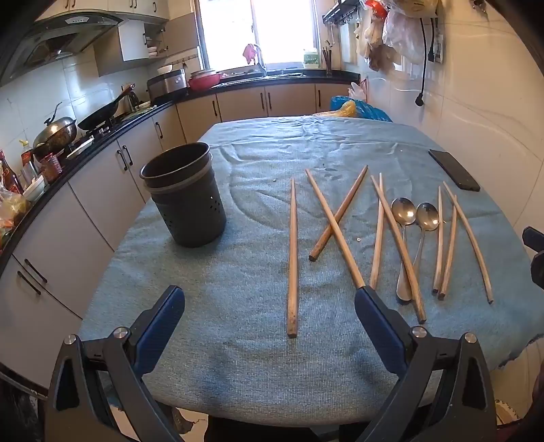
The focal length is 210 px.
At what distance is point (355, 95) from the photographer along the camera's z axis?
1042mm

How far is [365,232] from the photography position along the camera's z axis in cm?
22.9

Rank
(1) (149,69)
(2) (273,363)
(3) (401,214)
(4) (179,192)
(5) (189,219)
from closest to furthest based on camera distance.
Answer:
(2) (273,363), (4) (179,192), (5) (189,219), (3) (401,214), (1) (149,69)

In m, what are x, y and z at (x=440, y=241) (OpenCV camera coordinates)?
(0.211, 0.018, 0.194)

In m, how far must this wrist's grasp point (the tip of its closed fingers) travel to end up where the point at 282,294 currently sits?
0.059

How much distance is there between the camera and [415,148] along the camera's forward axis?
0.403 m

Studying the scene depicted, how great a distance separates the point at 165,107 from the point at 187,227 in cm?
147.3

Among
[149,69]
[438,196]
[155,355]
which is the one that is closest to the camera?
[155,355]

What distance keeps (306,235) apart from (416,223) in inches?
6.12

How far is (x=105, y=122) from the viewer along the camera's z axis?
85.9cm

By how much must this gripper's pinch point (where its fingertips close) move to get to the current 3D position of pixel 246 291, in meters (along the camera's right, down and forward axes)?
(-0.022, 0.025, 0.057)

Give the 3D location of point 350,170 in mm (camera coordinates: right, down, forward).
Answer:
(138, -98, 332)

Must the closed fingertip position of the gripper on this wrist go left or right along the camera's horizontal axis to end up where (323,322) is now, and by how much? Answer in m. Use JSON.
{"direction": "right", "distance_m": 0.044}

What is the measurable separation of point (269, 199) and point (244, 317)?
17.0 cm

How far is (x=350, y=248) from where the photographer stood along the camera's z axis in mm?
215

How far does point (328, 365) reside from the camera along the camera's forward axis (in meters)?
0.127

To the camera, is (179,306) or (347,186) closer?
(179,306)

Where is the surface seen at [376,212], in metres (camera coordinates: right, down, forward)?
(0.141, -0.020, 0.252)

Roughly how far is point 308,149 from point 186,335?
385mm

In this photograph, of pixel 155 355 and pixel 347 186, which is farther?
pixel 347 186

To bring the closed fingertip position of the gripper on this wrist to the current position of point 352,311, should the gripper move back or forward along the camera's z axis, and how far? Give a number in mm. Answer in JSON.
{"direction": "forward", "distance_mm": 31}

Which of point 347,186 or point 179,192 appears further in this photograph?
point 347,186

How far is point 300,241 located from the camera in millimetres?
228

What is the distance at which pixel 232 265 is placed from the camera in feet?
0.697

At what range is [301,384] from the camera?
11.9 centimetres

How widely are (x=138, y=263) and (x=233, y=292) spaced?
13.5 centimetres

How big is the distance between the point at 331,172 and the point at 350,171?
0.034 metres
